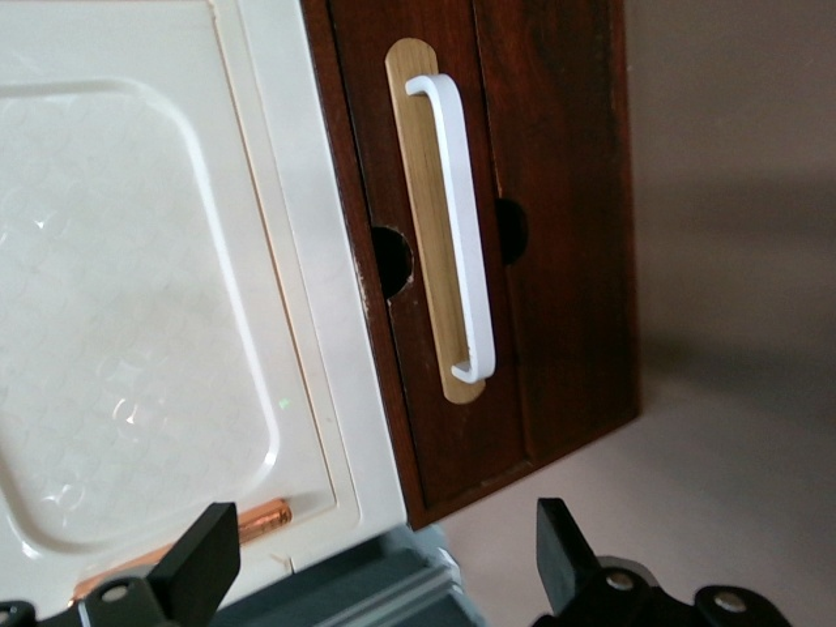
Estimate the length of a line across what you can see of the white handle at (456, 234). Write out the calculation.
Physical span ≈ 15.6 cm
Opposite edges: (430, 76), (480, 379)
Span in pixels = √((480 − 430)² + (379 − 76)²) = 307 px
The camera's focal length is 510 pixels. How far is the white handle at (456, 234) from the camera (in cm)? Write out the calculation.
Distance from the camera = focal length × physical span ÷ span in pixels = 510 × 15.6 ÷ 307 = 25.9 cm
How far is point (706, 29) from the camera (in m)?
0.276
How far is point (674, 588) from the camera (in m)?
0.421
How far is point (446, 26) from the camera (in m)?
0.262
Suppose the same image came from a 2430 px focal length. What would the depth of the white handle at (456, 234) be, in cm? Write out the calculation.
Distance from the camera = focal length × physical span ÷ span in pixels = 2430 × 15.6 ÷ 307 = 123.5 cm
